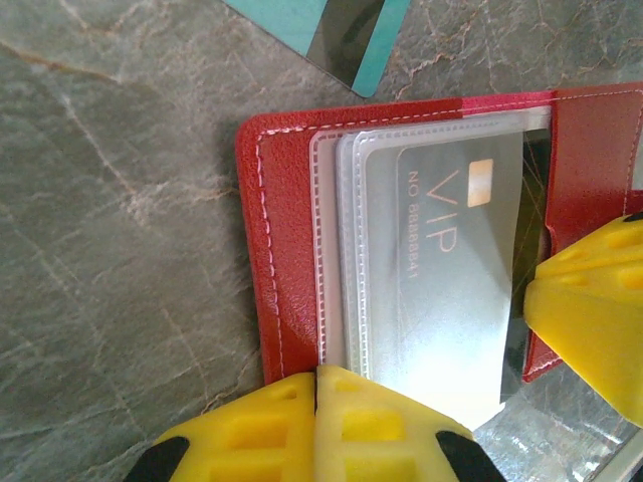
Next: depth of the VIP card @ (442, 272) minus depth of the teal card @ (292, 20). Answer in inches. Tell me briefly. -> The gap is 1.0 inches.
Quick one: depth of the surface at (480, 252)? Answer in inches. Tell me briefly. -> Somewhere near 4.2 inches.
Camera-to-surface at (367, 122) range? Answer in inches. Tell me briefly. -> 3.3 inches.
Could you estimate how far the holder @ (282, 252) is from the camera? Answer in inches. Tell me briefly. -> Maybe 3.1 inches.
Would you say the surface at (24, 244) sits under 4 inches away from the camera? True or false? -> True.
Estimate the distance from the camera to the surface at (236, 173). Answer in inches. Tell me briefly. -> Roughly 3.0 inches from the viewpoint.
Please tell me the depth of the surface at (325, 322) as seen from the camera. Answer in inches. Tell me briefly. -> That's 3.5 inches.
